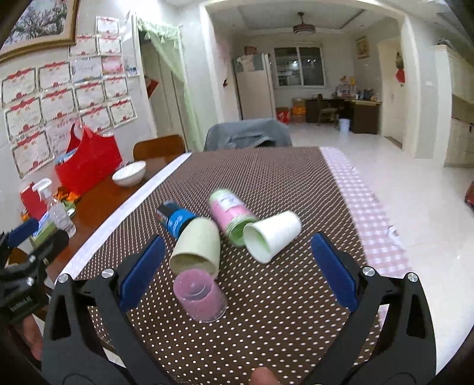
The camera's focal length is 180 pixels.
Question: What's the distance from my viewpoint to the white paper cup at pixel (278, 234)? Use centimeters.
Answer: 27.8 cm or so.

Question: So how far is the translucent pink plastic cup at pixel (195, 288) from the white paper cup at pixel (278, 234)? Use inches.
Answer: approx 6.0 in

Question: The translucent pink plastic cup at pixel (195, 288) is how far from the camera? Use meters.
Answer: I'd estimate 0.198 m.

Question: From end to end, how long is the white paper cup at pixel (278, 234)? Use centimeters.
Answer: About 10.7 cm, I think.

